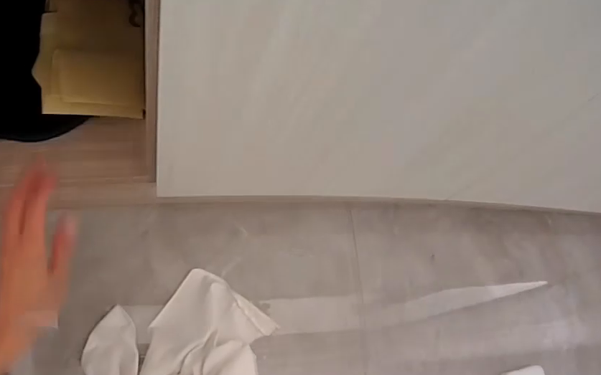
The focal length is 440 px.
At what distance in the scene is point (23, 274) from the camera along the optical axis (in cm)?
32.2

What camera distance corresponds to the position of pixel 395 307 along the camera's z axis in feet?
2.026

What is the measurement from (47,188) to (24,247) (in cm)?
6.1

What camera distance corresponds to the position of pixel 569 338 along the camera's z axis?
730 millimetres

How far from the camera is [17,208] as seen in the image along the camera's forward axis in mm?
338

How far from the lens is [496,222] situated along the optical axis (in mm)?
745

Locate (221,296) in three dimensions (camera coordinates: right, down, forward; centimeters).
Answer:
(-9.8, 13.6, 53.6)

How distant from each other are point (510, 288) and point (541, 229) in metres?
0.162

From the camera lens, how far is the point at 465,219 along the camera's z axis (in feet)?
2.351

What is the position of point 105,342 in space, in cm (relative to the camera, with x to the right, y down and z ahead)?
(-23.3, 18.5, 47.1)

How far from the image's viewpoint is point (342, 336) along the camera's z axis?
1.895ft

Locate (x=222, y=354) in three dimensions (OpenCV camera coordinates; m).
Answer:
(-0.090, 0.198, 0.492)

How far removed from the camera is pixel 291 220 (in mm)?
624

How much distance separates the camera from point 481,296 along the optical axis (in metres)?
0.684
